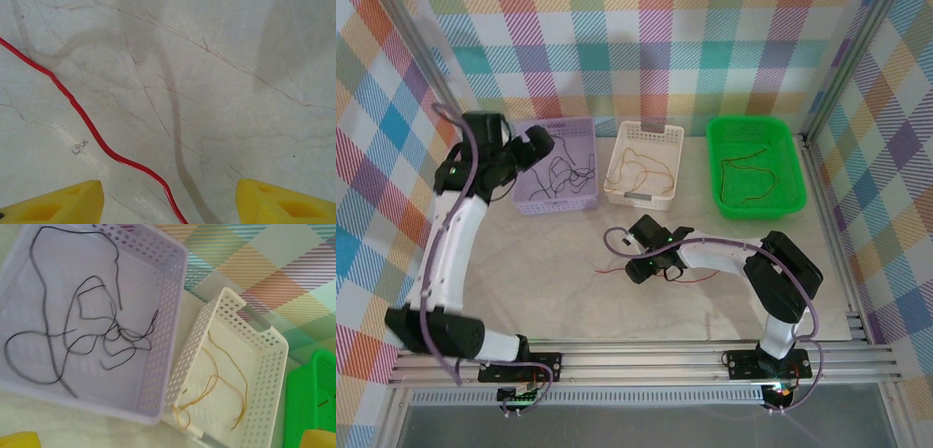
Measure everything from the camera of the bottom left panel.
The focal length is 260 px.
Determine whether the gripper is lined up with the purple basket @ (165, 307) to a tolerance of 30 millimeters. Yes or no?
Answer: No
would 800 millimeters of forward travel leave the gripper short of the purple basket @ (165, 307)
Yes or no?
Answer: No
